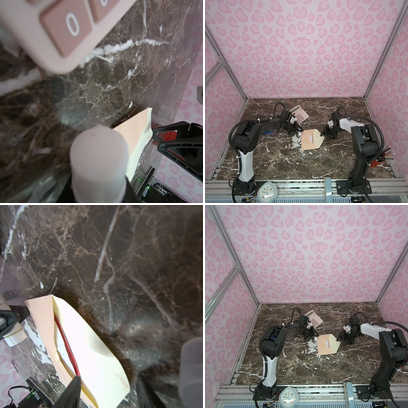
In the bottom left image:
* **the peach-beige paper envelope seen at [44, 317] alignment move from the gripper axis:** left 0.086 meters, up 0.005 meters
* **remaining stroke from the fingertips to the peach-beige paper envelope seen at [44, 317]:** 0.072 meters
